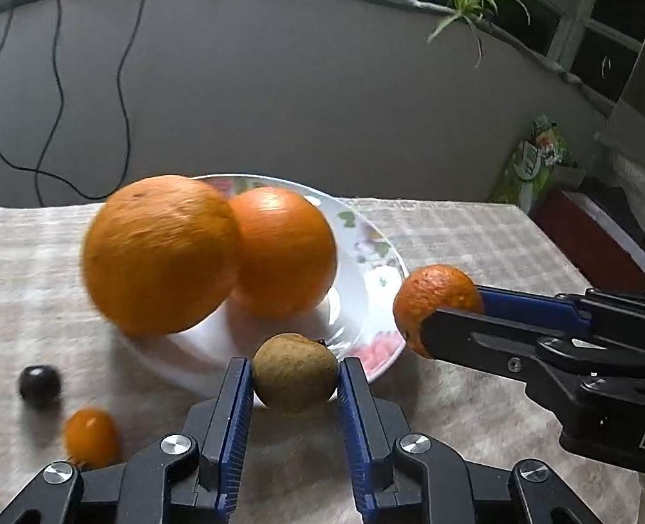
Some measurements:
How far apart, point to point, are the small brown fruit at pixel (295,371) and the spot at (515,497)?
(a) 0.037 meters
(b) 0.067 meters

(b)

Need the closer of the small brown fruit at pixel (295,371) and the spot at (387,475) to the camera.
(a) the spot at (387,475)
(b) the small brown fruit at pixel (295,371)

(a)

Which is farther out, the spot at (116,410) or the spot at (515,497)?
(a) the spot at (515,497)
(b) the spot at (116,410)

(b)

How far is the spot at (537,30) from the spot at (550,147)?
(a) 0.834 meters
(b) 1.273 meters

(b)

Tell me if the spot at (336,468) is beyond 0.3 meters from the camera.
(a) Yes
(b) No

(b)

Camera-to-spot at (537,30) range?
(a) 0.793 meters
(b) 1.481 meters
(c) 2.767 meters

(b)

